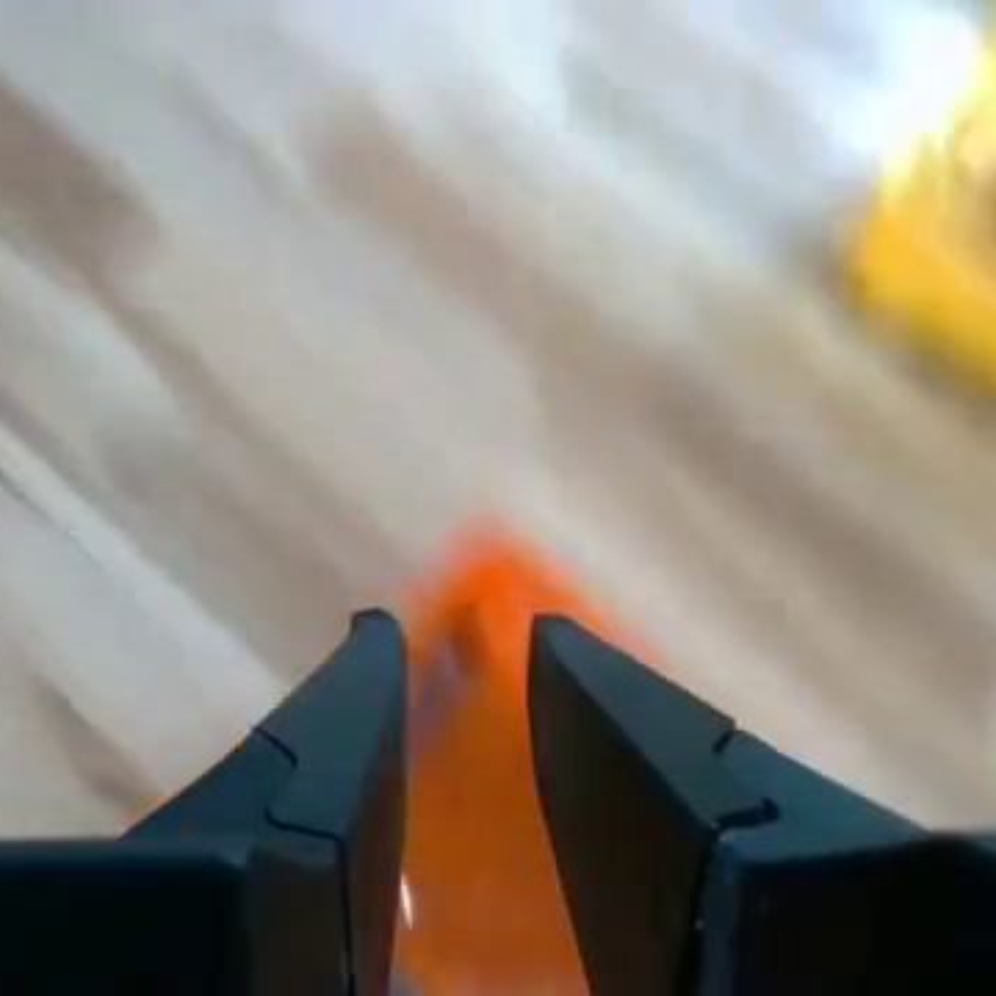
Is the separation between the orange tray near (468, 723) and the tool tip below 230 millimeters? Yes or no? Yes.
